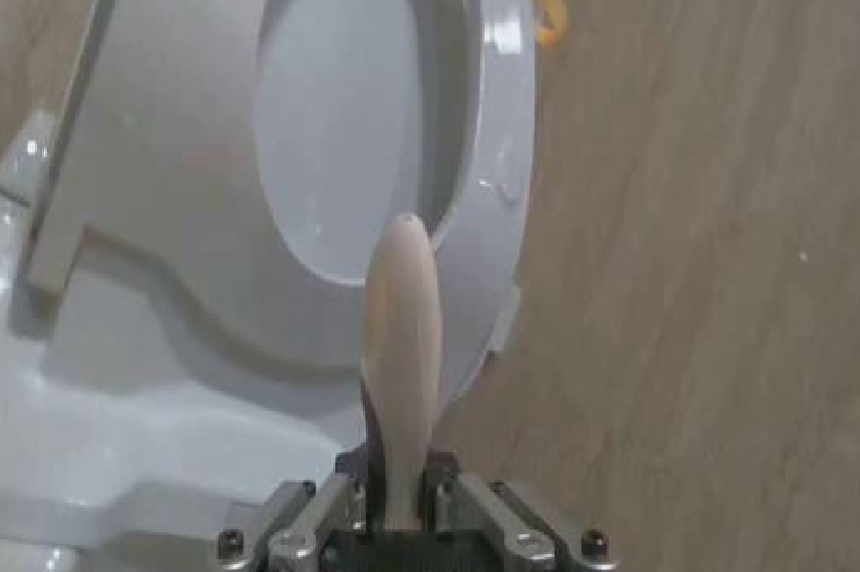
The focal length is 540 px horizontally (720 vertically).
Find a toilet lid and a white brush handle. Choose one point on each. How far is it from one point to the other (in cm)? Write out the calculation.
Toilet lid: pixel (281, 82), depth ≈ 46.6 cm
White brush handle: pixel (405, 382), depth ≈ 16.4 cm
Gap in the image plane ≈ 18.0 cm
Depth gap = 46.6 - 16.4 = 30.2 cm
Total distance = sqrt(gap in the image plane^2 + depth gap^2) = sqrt(18.0^2 + 30.2^2) = 35.2 cm
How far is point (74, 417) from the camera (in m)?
0.368
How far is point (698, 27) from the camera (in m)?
0.771
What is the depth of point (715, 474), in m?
0.618
